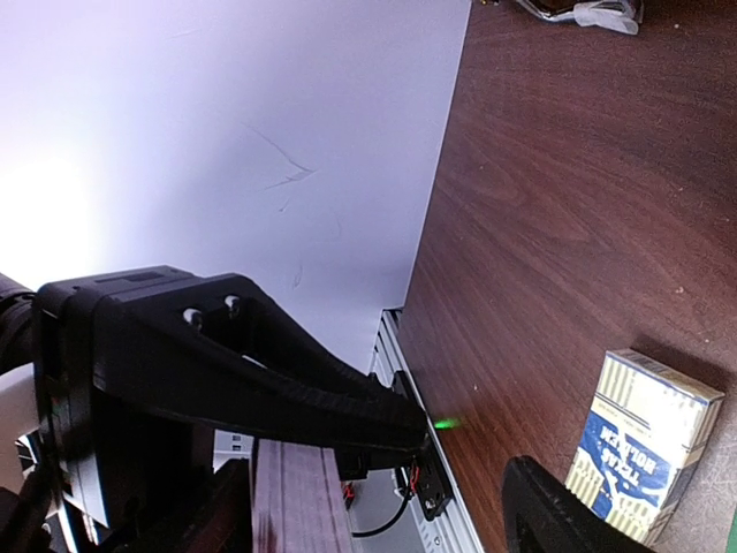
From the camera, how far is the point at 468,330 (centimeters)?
36.0
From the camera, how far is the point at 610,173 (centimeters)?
19.6
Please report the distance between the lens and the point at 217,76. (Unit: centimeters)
39.1
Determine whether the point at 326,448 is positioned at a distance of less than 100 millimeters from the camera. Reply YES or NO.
YES
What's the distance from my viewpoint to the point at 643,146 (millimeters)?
171
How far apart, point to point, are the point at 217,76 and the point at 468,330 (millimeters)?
394
